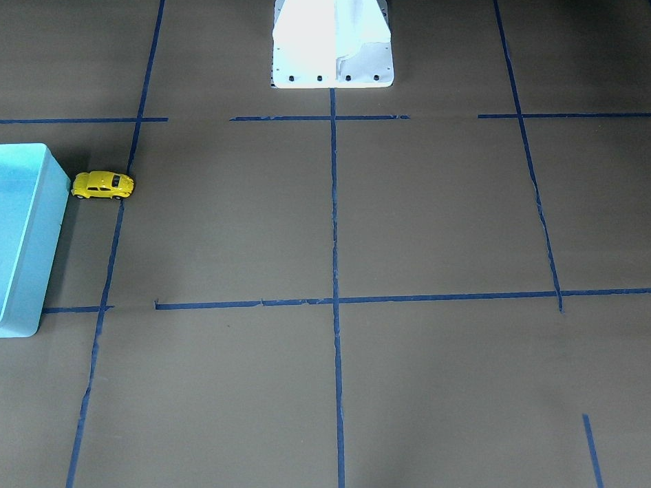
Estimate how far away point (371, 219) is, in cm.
90.1
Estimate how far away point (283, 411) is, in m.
0.76
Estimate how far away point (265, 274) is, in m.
0.85
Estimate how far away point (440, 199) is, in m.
0.93
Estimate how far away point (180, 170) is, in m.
0.92
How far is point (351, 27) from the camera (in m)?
0.99
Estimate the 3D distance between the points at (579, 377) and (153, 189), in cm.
84.2
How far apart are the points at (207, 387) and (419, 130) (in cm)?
63.9
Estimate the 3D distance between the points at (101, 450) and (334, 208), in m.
0.55
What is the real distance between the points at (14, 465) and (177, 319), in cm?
30.6
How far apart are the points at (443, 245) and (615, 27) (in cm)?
73.3
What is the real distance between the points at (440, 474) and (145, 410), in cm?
47.2
